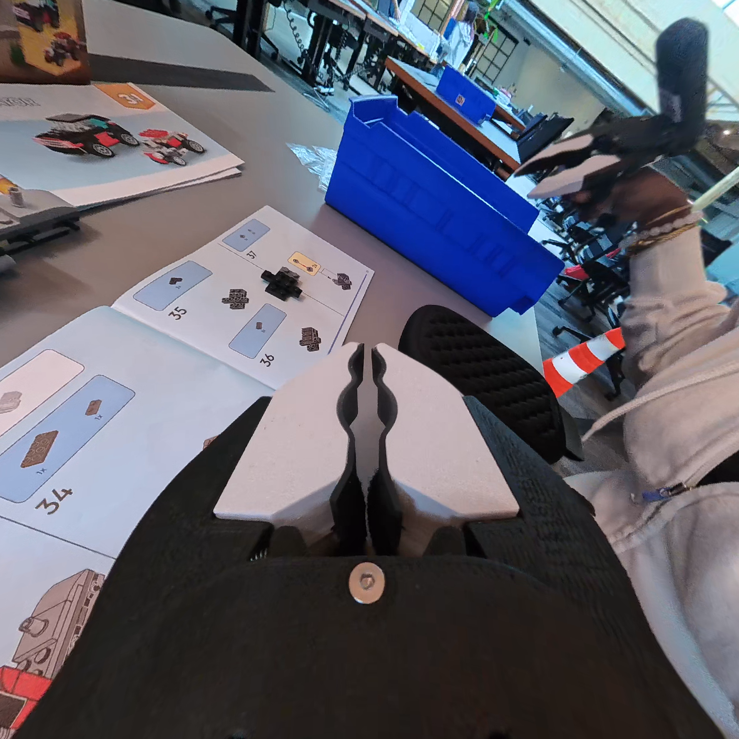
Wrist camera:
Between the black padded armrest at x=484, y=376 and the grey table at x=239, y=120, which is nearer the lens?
the black padded armrest
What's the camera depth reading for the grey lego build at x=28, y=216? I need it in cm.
16.2 cm
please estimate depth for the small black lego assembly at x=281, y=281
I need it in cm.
24.6 cm
